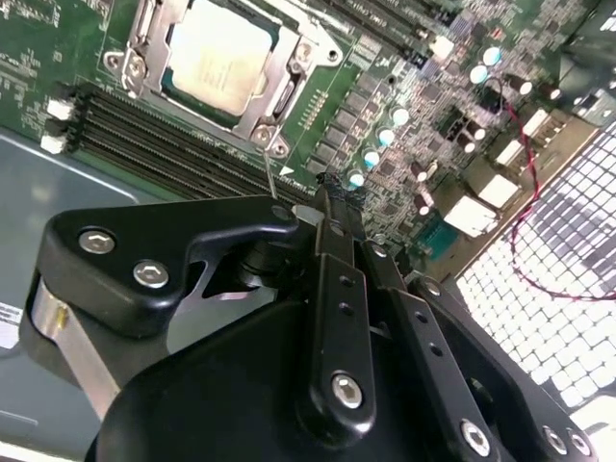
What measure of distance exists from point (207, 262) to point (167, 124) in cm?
13.7

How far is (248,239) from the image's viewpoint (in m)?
0.10

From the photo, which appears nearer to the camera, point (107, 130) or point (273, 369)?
point (273, 369)

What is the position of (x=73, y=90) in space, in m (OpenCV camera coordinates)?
(-0.113, -0.067, 0.183)

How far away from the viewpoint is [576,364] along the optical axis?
135mm

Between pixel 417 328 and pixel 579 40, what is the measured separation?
0.576ft

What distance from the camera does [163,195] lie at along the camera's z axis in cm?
22.7

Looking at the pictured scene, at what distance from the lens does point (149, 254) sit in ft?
0.25

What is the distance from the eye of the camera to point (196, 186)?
223mm

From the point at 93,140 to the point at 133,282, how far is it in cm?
17.3

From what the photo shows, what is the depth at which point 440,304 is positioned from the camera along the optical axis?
111 mm

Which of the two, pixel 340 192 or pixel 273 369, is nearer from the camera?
pixel 273 369

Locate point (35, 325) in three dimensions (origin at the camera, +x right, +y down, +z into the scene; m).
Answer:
(-0.057, 0.020, 0.079)

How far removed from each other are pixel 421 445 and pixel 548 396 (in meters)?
0.04

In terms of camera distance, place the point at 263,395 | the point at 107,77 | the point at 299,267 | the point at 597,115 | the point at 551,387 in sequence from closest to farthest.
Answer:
the point at 263,395
the point at 299,267
the point at 551,387
the point at 597,115
the point at 107,77

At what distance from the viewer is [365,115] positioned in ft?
0.66

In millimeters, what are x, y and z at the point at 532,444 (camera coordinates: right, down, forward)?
(45, 43, 75)

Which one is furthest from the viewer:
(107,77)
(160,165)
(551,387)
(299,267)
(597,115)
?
(160,165)

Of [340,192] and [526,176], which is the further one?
[526,176]

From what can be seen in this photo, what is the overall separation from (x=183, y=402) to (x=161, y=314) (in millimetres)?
19

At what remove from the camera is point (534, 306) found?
6.34 inches

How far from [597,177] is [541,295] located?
0.06m

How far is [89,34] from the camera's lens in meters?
0.18
